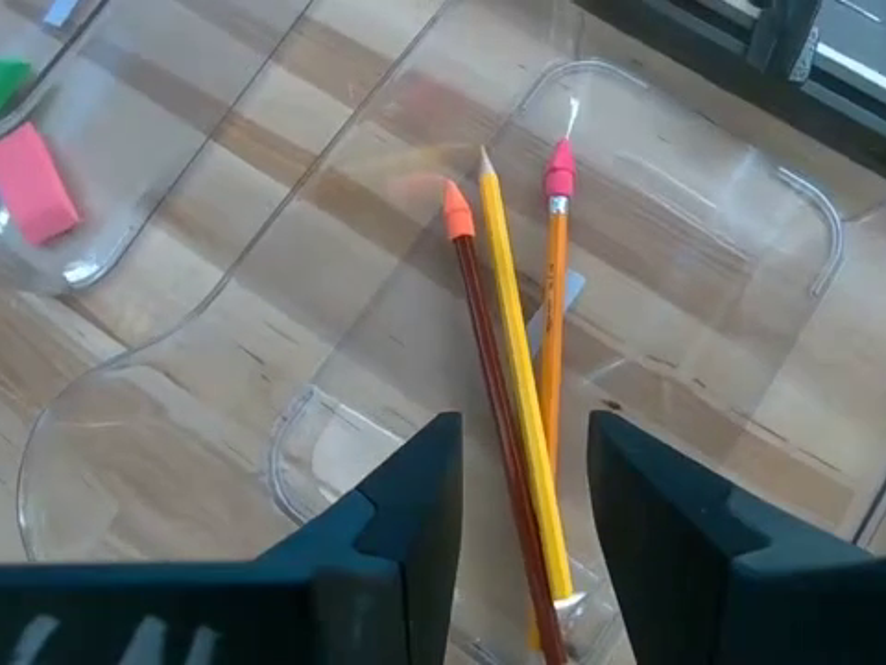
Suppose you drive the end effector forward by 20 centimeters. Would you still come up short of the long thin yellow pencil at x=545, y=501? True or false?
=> false
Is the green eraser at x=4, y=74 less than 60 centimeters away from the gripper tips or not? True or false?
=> true
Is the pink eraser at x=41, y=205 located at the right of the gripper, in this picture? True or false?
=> false
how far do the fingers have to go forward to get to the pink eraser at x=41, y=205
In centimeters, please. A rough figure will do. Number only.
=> 15
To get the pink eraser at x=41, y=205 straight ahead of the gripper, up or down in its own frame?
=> up
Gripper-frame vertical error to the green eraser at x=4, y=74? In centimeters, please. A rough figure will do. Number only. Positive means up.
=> 7
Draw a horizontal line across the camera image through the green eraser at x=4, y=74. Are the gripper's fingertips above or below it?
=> below
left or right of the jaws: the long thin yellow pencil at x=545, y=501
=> right
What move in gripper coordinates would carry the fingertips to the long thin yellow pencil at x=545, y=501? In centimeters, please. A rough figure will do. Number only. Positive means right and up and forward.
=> (1, -7, 8)
